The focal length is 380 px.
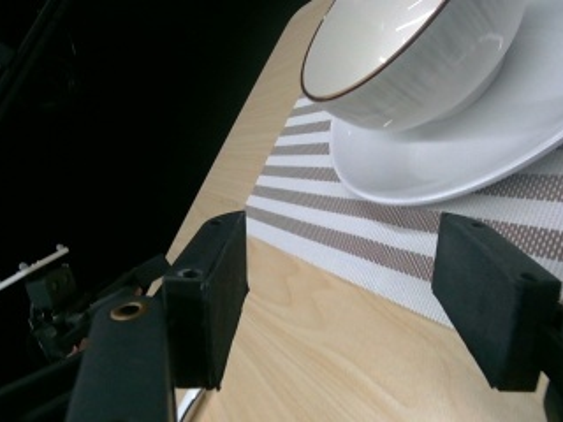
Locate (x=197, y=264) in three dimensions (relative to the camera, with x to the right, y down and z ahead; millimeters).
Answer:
(-16, 10, 76)

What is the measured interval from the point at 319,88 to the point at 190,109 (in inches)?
38.34

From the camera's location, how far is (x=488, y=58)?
15.0 cm

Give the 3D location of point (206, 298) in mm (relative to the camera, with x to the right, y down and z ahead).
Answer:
(-14, 16, 71)

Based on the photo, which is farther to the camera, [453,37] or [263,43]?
[263,43]

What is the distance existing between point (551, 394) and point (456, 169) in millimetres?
123

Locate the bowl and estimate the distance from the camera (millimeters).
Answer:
(407, 60), 142 millimeters

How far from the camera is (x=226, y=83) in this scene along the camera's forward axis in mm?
1140

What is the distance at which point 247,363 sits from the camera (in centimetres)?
26.4

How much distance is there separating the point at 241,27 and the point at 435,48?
1.12 m

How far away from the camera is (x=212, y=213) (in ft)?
1.55

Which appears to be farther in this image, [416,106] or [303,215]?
[303,215]

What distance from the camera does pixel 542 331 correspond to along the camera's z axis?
6.6 centimetres

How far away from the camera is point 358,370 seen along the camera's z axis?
0.18 metres

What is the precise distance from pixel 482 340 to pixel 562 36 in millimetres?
160

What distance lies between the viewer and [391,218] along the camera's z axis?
207 mm

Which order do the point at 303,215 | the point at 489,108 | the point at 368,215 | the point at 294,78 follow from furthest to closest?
the point at 294,78 > the point at 303,215 > the point at 368,215 > the point at 489,108

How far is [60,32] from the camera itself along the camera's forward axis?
0.94 meters
